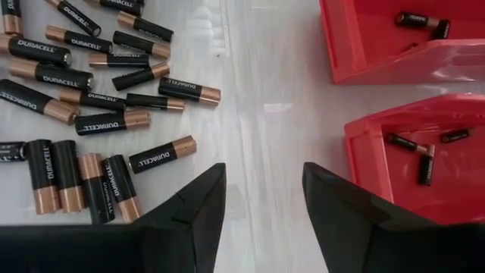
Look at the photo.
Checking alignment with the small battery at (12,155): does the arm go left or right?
I'm going with left.

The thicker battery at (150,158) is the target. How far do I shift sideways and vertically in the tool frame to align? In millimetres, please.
The gripper should go 76 mm left and 23 mm down.

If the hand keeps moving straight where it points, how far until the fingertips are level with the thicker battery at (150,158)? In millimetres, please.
Approximately 64 mm.

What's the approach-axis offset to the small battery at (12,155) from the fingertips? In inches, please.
Estimated 1.8 in.

